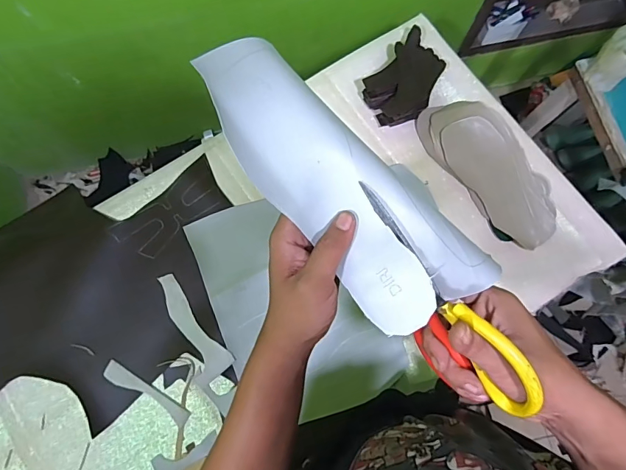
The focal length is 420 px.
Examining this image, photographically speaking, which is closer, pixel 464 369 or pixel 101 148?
pixel 464 369

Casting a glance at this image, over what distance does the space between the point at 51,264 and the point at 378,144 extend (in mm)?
630

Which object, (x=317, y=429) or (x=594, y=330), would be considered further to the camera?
(x=594, y=330)

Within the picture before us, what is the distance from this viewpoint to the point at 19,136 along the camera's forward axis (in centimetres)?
127.6

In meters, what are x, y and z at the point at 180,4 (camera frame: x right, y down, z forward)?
(-0.283, -0.494, 0.902)

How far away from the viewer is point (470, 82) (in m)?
0.820

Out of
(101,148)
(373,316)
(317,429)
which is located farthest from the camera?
(101,148)

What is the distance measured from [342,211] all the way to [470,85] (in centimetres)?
63.0

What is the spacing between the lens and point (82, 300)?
72.8cm

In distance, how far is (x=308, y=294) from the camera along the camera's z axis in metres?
0.306

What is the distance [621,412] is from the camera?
1.017 feet

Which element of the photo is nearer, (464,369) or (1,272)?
(464,369)

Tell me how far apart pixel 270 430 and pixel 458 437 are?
172mm

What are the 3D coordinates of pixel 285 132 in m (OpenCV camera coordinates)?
(-0.021, -0.077, 0.317)

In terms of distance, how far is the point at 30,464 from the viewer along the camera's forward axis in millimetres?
665

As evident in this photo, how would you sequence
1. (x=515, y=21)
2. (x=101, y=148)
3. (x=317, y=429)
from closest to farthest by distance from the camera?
1. (x=317, y=429)
2. (x=515, y=21)
3. (x=101, y=148)

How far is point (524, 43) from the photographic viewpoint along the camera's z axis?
1.385 metres

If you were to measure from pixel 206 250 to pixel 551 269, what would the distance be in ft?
2.000

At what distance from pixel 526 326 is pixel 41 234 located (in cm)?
78.3

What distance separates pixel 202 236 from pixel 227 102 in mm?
477

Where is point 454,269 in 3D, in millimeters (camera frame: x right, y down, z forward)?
(116, 29, 344)

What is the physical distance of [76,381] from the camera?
68.5 centimetres

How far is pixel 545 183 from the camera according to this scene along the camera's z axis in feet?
2.466
